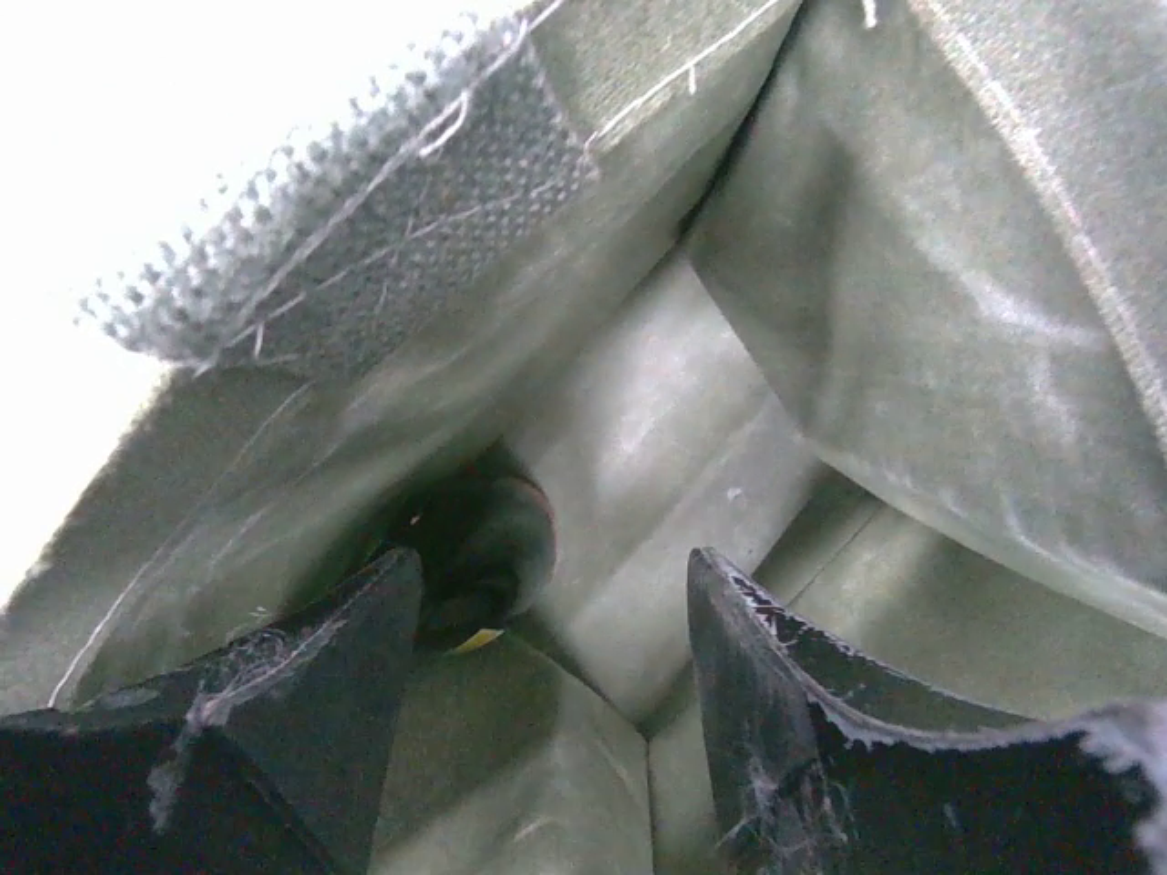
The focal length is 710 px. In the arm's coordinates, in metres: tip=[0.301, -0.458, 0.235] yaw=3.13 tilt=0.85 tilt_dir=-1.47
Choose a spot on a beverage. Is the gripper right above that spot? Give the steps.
Beverage: at (489, 538)
Where the gripper would land: (627, 498)
Error right in the image ≈ -0.048 m
Error up in the image ≈ -0.011 m
Image right, in the arm's axes = (cos(yaw), sin(yaw)) = (cos(3.13), sin(3.13)) = (-1.000, 0.012)
Image up, in the arm's axes = (-sin(yaw), cos(yaw)) = (-0.012, -1.000)
Move = error right × image right + error up × image up = -0.048 × (-1.000, 0.012) + (-0.011) × (-0.012, -1.000) = (0.048, 0.010) m
New position = tip + move = (0.301, -0.458) + (0.048, 0.010) = (0.349, -0.448) m
Distance to move = √(0.048² + 0.010²) = 0.049 m
Lined up (within 0.02 m)? 0.049 ≥ 0.02, so no
